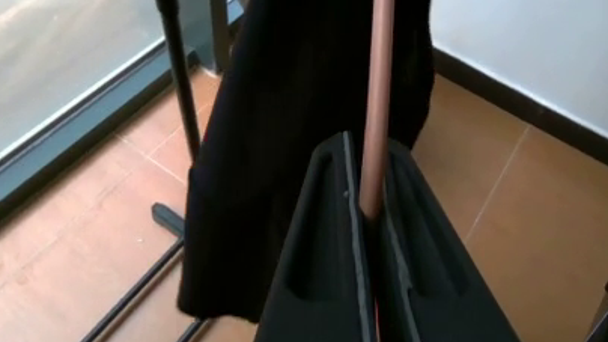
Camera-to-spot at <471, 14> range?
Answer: ~4.4ft.
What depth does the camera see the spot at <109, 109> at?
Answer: ~4.5ft.
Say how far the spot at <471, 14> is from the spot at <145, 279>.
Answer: ~3.6ft.
